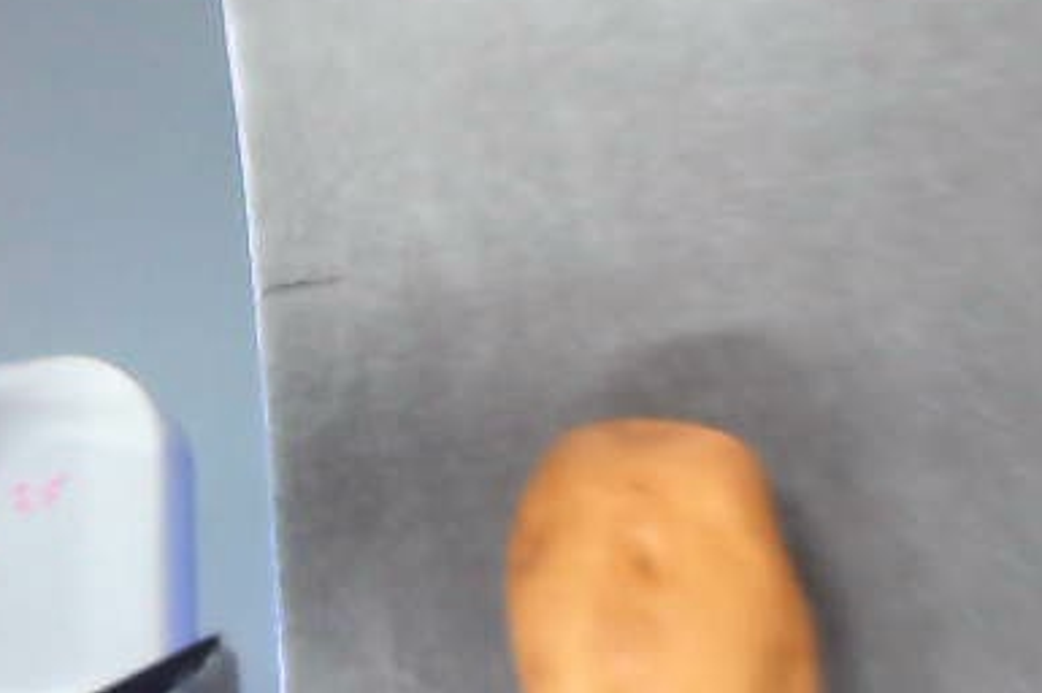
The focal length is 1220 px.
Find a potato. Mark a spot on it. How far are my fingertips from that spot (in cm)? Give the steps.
Where the fingertips would meet: pixel (677, 667), depth: about 13.4 cm
Potato: pixel (667, 659), depth: about 23.8 cm
Forward = object depth - fingertip depth = 23.8 - 13.4 = 10.4 cm
Right of the fingertips: about -0.2 cm
Down from the fingertips: about 1.9 cm
Distance = sqrt(forward^2 + right^2 + down^2) = sqrt(10.4^2 + (-0.2)^2 + 1.9^2) = 10.6 cm
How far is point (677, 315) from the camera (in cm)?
31.6
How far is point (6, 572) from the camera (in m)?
0.297
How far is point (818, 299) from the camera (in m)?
0.316
